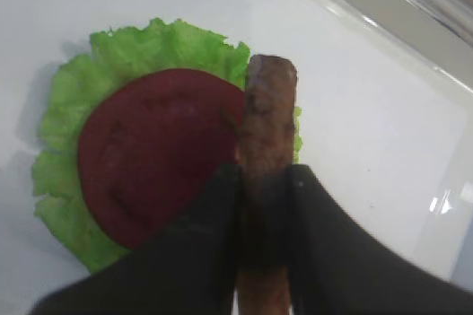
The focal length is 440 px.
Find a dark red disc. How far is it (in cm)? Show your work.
Pixel: (153, 143)
Edge pixels: (88, 205), (223, 81)
Apparent size = √((223 − 88)² + (205 − 81)²) = 183 px
Real size ≈ 7.6 cm
Depth = focal length × real size ÷ apparent size = 440 × 7.6 ÷ 183 = 18.3 cm
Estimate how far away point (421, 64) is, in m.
0.27
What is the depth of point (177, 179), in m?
0.19
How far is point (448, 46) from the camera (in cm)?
25.9
